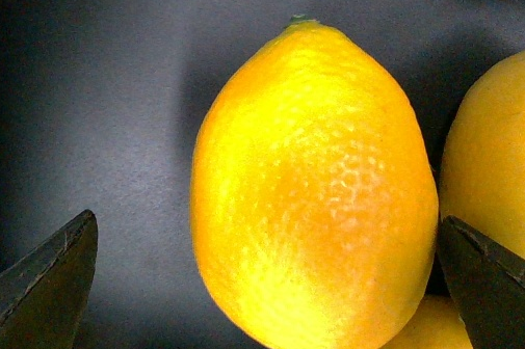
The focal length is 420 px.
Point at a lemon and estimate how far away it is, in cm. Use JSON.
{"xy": [316, 183], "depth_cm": 8.1}
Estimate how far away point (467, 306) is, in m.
0.09
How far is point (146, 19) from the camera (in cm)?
13.4
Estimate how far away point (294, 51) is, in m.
0.09
